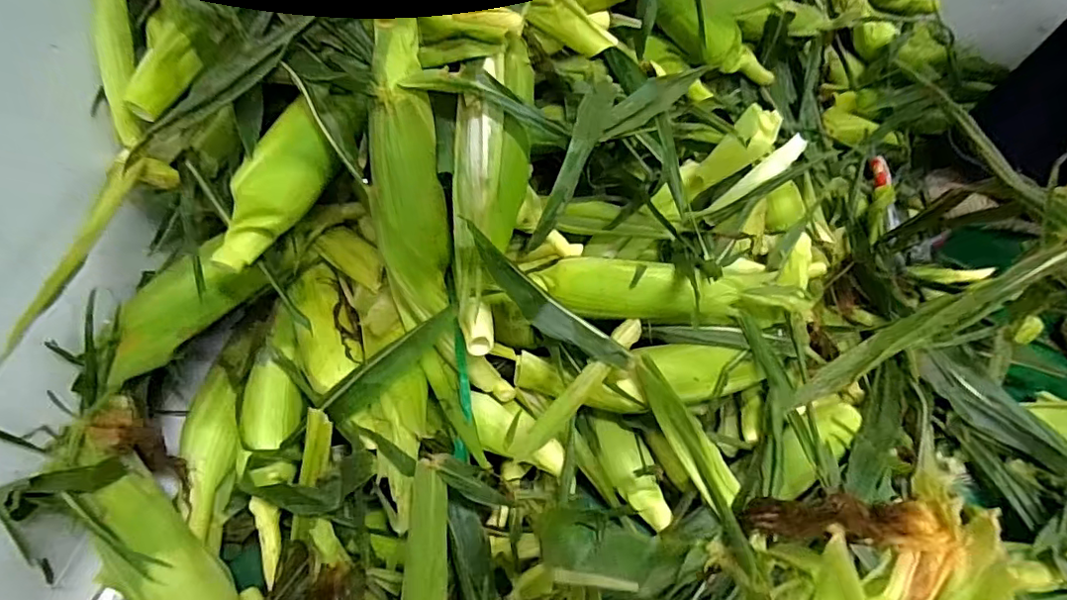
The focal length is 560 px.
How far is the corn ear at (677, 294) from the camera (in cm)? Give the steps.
Endpoints: (534, 281), (812, 305)
Physical size: about 27.7 cm
Size in pixels = sqrt((812 - 534)^2 + (305 - 281)^2) = 279 px
Depth = focal length * physical size / size in pixels = 560 * 27.7 / 279 = 55.6 cm
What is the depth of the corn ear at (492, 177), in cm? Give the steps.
Endpoints: (496, 54), (484, 356)
Physical size: about 25.2 cm
Size in pixels = sqrt((496 - 484)^2 + (356 - 54)^2) = 302 px
Depth = focal length * physical size / size in pixels = 560 * 25.2 / 302 = 46.7 cm
